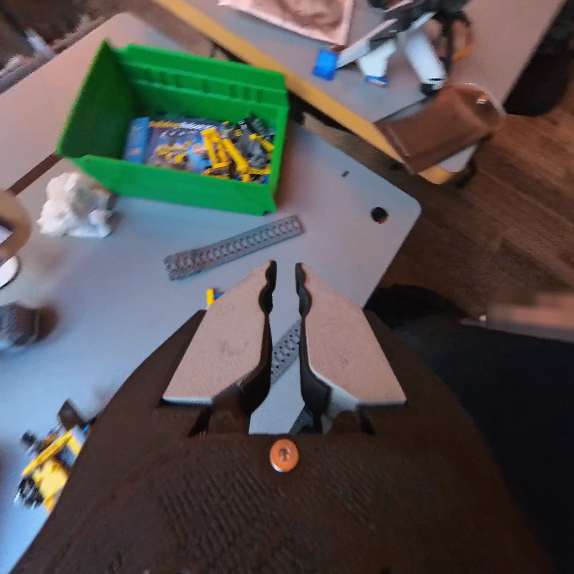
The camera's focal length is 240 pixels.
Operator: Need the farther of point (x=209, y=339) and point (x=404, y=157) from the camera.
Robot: Seen from the camera, of point (x=209, y=339) and point (x=404, y=157) the further one is point (x=404, y=157).
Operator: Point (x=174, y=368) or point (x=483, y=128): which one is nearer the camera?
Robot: Of point (x=174, y=368) and point (x=483, y=128), the one in front from the camera's view is point (x=174, y=368).
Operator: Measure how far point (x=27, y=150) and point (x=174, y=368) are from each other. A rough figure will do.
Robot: The distance from point (x=27, y=150) to point (x=174, y=368) is 0.60 m.
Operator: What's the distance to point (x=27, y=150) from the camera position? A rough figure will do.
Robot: Measured from the camera, point (x=27, y=150) is 0.42 m away.
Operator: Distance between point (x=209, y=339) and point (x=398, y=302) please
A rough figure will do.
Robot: A string stretched from point (x=209, y=339) to point (x=398, y=302) would measure 0.79 m.
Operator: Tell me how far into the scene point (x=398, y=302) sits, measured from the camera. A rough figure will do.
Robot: The estimated depth of point (x=398, y=302) from the camera is 0.77 m.
